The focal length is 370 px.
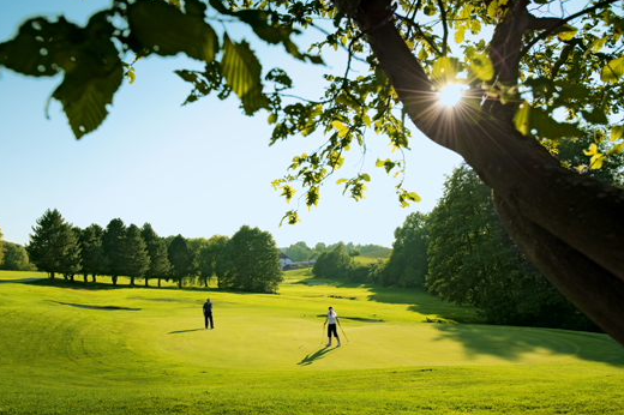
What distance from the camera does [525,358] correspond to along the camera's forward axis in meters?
12.8

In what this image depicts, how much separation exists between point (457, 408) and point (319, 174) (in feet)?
14.4

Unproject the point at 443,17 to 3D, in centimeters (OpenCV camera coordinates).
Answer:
(74, -106, 216)

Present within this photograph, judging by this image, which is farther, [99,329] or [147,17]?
[99,329]

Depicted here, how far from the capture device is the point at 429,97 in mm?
1996

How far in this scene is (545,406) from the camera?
576cm

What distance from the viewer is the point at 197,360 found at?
12275mm

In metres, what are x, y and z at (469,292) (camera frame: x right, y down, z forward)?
(11.71, 6.33, 27.60)

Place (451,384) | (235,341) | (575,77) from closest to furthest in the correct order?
(575,77)
(451,384)
(235,341)

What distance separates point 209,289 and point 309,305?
24.4 metres

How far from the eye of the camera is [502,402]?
599cm

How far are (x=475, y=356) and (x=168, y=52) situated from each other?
14484 mm

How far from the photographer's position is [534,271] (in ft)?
76.6

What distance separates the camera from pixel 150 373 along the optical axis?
33.9 ft

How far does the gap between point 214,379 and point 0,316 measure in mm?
14070

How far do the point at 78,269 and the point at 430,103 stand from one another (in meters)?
58.3

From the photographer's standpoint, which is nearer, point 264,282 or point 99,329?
point 99,329

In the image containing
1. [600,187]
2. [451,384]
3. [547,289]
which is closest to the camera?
[600,187]

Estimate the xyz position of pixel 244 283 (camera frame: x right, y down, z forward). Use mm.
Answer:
(-10650, 12042, 57662)

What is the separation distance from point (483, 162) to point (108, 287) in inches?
2227

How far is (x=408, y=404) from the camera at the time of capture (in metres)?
5.98

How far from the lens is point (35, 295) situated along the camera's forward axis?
31.3 m

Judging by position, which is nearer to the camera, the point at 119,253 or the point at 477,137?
the point at 477,137
